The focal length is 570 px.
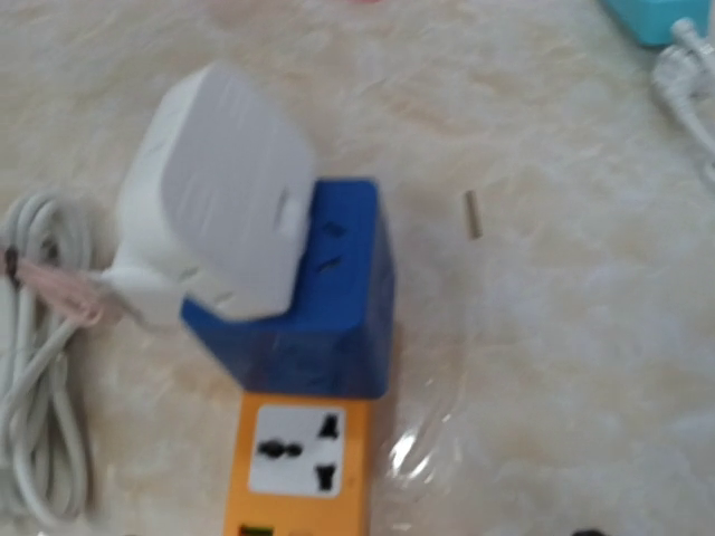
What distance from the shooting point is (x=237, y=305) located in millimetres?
150

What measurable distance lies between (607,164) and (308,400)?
21.1cm

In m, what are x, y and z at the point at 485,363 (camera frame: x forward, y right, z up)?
(0.246, 0.059, -0.042)

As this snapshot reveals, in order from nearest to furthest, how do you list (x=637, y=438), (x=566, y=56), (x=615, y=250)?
(x=637, y=438) < (x=615, y=250) < (x=566, y=56)

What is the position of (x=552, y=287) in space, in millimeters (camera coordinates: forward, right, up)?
(263, 95, -9)

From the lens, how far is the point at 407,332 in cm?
25.9

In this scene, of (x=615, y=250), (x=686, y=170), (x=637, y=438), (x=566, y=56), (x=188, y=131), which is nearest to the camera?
(x=188, y=131)

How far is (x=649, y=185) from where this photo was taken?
0.947 ft

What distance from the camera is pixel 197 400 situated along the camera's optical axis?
25.2cm

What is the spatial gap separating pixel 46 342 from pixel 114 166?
0.136 meters

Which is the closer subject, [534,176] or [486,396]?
[486,396]

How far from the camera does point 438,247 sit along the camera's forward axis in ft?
0.926

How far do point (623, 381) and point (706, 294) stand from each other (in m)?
0.067

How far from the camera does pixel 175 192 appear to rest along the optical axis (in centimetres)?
13.1

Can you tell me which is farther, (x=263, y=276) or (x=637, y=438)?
(x=637, y=438)

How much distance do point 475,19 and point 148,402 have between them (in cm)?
33.0

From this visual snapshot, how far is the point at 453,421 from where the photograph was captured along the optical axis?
0.767 feet

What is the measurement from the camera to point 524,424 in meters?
0.229

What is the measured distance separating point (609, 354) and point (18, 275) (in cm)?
26.1

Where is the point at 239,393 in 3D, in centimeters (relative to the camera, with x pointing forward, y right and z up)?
(25.2, -5.1, -5.7)

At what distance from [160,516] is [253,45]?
0.318 meters

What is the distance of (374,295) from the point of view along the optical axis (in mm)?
176

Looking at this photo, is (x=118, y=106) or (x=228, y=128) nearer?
(x=228, y=128)
